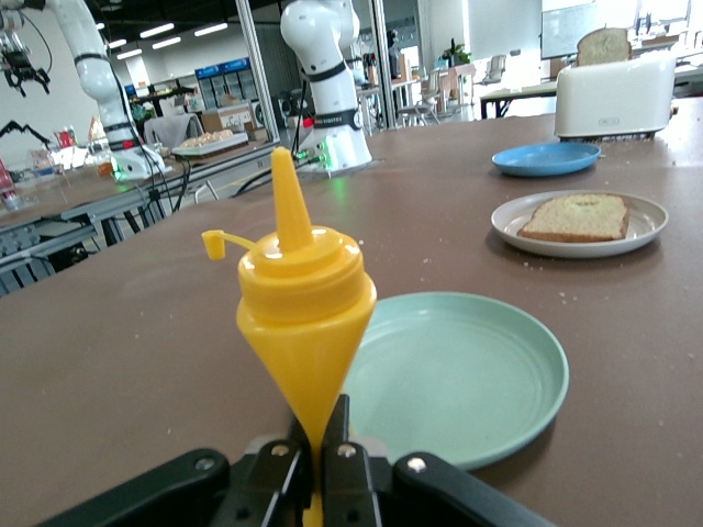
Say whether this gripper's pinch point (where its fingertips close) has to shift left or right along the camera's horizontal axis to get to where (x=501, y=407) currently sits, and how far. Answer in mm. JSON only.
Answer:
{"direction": "right", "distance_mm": 111}

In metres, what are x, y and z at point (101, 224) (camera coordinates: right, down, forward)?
(-0.884, -0.143, 1.475)

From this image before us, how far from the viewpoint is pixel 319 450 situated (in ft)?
0.424

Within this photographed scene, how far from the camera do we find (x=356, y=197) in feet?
2.850

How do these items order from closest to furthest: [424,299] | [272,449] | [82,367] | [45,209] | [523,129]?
[272,449] → [424,299] → [82,367] → [523,129] → [45,209]

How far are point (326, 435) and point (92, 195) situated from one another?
5.405ft

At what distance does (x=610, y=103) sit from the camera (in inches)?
37.17

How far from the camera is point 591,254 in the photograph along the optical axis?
457mm

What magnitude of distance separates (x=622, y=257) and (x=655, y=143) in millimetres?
583

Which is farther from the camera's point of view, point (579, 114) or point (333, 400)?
point (579, 114)

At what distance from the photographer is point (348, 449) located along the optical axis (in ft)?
0.385

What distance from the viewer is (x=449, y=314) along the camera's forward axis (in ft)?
1.290

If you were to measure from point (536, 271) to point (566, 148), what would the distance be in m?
0.547

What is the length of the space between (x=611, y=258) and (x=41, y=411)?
591 mm

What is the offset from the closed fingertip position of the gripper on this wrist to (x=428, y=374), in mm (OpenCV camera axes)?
(69, 26, 170)

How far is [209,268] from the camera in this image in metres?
0.634

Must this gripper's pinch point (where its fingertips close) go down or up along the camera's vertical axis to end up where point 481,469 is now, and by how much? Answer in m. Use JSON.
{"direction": "down", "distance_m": 0.064}

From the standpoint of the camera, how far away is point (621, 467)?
0.242 metres

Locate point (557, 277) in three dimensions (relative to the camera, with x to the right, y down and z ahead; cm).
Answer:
(21.6, 1.3, 45.0)

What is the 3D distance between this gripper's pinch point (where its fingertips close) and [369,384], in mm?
175

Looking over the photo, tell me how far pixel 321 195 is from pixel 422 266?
451mm

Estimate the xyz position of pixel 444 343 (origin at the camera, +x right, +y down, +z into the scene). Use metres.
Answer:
(0.077, 0.067, 0.366)

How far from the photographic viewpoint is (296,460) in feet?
0.378

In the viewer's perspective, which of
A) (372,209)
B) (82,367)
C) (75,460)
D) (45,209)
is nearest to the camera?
(75,460)

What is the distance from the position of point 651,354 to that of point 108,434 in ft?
1.415

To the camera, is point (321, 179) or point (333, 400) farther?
point (321, 179)

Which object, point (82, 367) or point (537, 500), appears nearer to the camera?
point (537, 500)
